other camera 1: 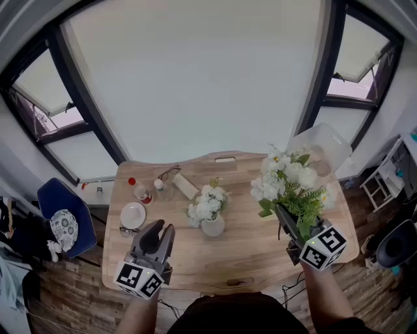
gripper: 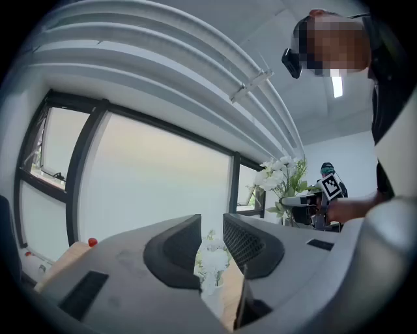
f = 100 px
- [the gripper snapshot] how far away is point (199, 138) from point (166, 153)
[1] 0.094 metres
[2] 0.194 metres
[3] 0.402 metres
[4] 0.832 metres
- 3
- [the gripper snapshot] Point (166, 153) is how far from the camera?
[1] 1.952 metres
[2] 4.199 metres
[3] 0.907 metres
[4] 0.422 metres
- 3
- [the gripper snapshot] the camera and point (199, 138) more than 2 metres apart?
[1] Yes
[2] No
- 2
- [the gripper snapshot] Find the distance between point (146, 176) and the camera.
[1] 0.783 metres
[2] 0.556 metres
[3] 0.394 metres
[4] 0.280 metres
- 1
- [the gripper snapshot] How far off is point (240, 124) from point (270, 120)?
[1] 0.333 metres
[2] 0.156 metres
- 1
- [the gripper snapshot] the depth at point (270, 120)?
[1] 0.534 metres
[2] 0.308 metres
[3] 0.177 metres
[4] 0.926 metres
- 4
